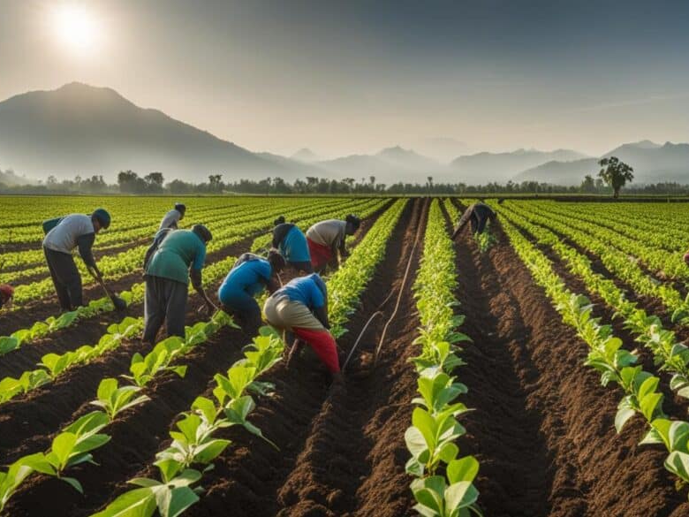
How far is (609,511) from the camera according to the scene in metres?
3.43

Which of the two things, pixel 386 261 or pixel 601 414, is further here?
pixel 386 261

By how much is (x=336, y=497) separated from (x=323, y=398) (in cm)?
217

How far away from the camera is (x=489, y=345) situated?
767 centimetres

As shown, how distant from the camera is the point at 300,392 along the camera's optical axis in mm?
5812

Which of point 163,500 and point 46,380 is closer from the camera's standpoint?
point 163,500

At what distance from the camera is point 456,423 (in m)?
3.50

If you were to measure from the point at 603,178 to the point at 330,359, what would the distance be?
3082 inches

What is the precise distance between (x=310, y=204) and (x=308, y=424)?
4601 cm

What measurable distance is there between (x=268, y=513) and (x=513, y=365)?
13.6 feet

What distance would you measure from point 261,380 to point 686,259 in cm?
613

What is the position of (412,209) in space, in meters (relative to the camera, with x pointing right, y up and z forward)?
(5.45, 3.89, 41.84)

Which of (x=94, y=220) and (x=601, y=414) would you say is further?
(x=94, y=220)

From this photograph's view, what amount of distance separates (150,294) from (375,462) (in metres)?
4.34

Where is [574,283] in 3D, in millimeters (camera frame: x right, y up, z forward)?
(4863, -524, 10782)

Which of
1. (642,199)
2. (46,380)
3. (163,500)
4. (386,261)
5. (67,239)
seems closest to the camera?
(163,500)

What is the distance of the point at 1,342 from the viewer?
6.88 meters

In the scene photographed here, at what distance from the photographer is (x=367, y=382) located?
248 inches

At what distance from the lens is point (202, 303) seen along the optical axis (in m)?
10.2

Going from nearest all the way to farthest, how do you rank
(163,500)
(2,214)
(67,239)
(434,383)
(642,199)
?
(163,500) → (434,383) → (67,239) → (2,214) → (642,199)

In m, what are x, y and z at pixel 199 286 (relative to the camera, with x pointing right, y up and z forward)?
(-2.16, -0.42, 8.06)

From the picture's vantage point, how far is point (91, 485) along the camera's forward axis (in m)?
3.94

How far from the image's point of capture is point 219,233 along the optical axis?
2230cm
